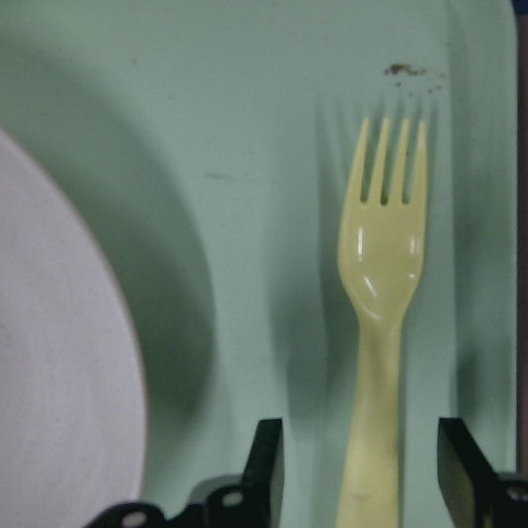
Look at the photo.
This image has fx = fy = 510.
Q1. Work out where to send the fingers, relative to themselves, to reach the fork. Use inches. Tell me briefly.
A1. Looks like 0.2 in right, 2.8 in up and 0.1 in back.

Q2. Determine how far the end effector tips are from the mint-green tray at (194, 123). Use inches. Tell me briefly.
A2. approx 4.4 in

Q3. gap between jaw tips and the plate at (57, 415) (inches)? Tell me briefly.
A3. 3.8 in from the fingertips.

